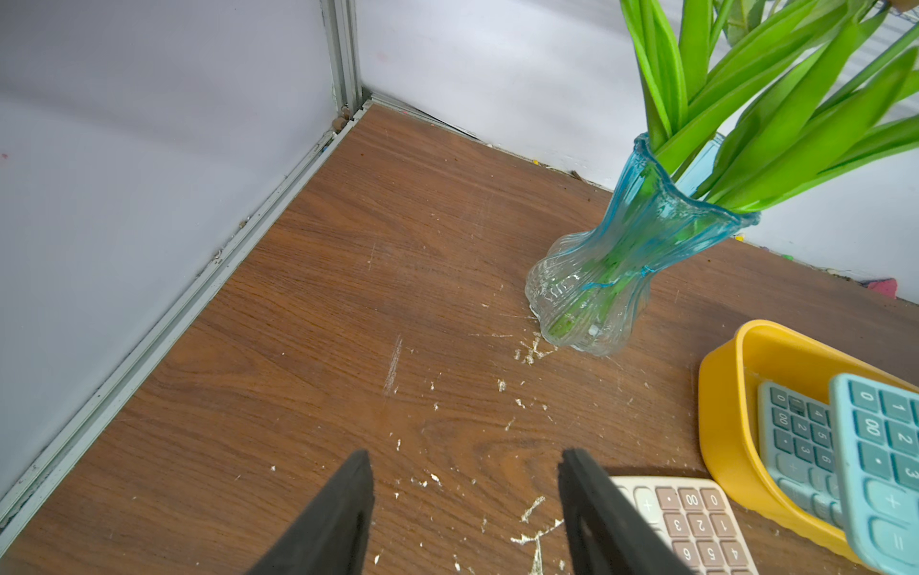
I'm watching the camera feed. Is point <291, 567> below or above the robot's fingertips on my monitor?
In the photo, point <291, 567> is below the robot's fingertips.
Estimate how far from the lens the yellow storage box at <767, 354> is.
Relative to the camera, the yellow storage box at <767, 354> sits at a depth of 0.339m.
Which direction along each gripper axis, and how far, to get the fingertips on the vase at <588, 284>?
The fingertips will meet the vase at <588, 284> after a gripper-frame move of 0.109m to the right, 0.037m down and 0.184m forward.
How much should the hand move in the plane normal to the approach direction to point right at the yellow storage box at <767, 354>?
The alignment correction needed for the yellow storage box at <767, 354> in the end effector's frame is 0.323m to the right and 0.127m down.
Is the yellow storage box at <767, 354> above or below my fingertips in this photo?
The yellow storage box at <767, 354> appears above the fingertips in the photo.
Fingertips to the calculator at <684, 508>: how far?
The calculator at <684, 508> is located 0.279m from the end effector's fingertips.
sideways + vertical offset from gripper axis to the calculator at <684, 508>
The in-plane displacement from the gripper axis to the calculator at <684, 508> amounts to 0.184m to the right and 0.186m down.
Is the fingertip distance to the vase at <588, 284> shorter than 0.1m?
no
